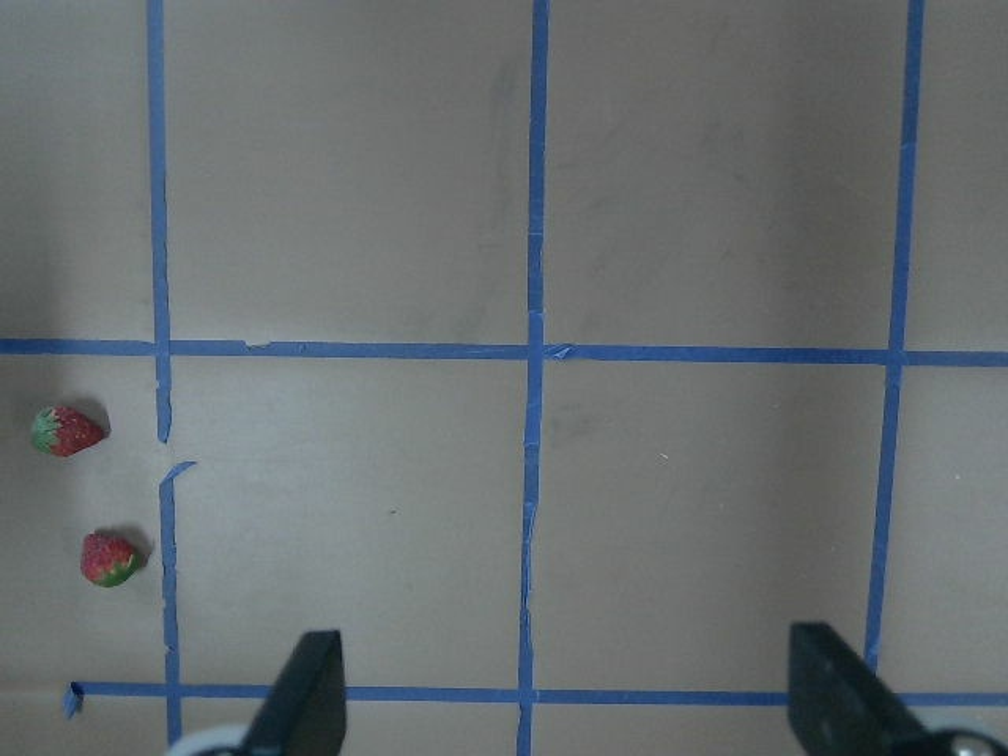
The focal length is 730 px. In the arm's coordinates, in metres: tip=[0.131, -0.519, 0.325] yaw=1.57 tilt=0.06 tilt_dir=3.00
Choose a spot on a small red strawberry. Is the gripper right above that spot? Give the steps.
Small red strawberry: pixel (60, 432)
Going straight down, the gripper lands at: (526, 445)
Gap right in the picture ≈ -0.292 m
Gap up in the picture ≈ 0.018 m
Picture right, in the arm's axes = (cos(yaw), sin(yaw)) = (cos(1.57), sin(1.57)) = (0.001, 1.000)
Picture up, in the arm's axes = (-sin(yaw), cos(yaw)) = (-1.000, 0.001)
Move = gap right × picture right + gap up × picture up = -0.292 × (0.001, 1.000) + 0.018 × (-1.000, 0.001) = (-0.018, -0.292) m
Target = tip + move = (0.131, -0.519) + (-0.018, -0.292) = (0.113, -0.811) m
Length of the move = √((-0.018)² + (-0.292)²) = 0.293 m
Lined up (within 0.02 m)? 0.293 ≥ 0.02, so no
